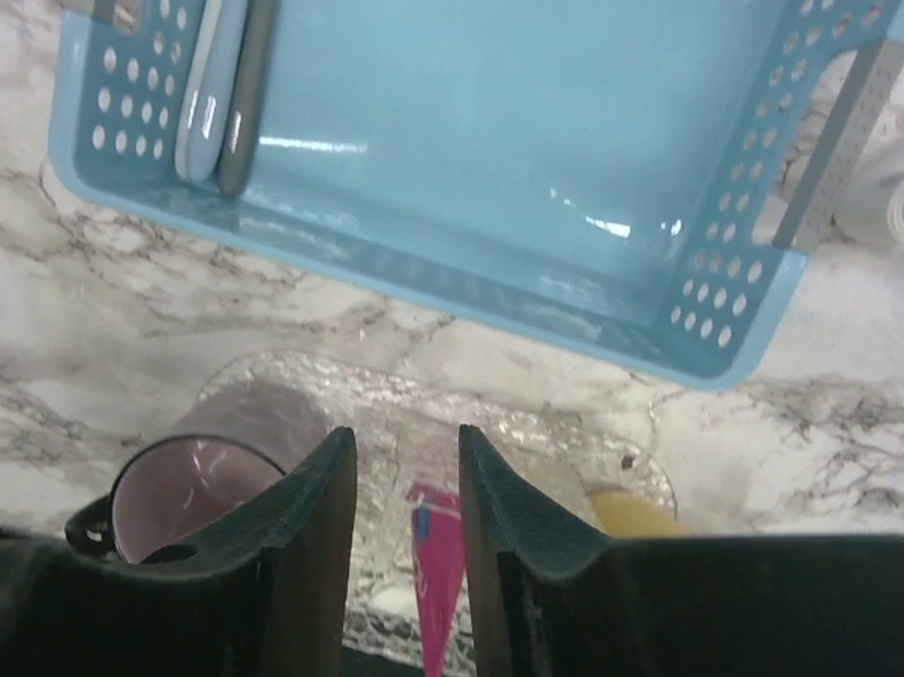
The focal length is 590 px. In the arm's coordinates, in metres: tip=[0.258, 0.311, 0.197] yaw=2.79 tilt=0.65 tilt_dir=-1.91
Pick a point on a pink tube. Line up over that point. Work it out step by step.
Pink tube: pixel (440, 584)
Going straight down, the gripper lands at: (423, 327)
Gap right in the image ≈ 0.008 m
Gap up in the image ≈ -0.074 m
Image right, in the arm's axes = (cos(yaw), sin(yaw)) = (cos(2.79), sin(2.79)) = (-0.939, 0.344)
Image up, in the arm's axes = (-sin(yaw), cos(yaw)) = (-0.344, -0.939)
Move = gap right × image right + gap up × image up = 0.008 × (-0.939, 0.344) + (-0.074) × (-0.344, -0.939) = (0.018, 0.072) m
New position = tip + move = (0.258, 0.311) + (0.018, 0.072) = (0.276, 0.383) m
Length of the move = √(0.018² + 0.072²) = 0.074 m
Lined up already (within 0.02 m)? 0.074 ≥ 0.02, so no
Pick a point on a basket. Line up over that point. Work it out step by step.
Basket: pixel (546, 165)
Going straight down, the gripper lands at: (423, 327)
Gap right in the image ≈ 0.064 m
Gap up in the image ≈ 0.084 m
Image right, in the arm's axes = (cos(yaw), sin(yaw)) = (cos(2.79), sin(2.79)) = (-0.939, 0.344)
Image up, in the arm's axes = (-sin(yaw), cos(yaw)) = (-0.344, -0.939)
Move = gap right × image right + gap up × image up = 0.064 × (-0.939, 0.344) + 0.084 × (-0.344, -0.939) = (-0.089, -0.057) m
New position = tip + move = (0.258, 0.311) + (-0.089, -0.057) = (0.169, 0.254) m
Length of the move = √((-0.089)² + (-0.057)²) = 0.106 m
Lined up already (within 0.02 m)? 0.106 ≥ 0.02, so no
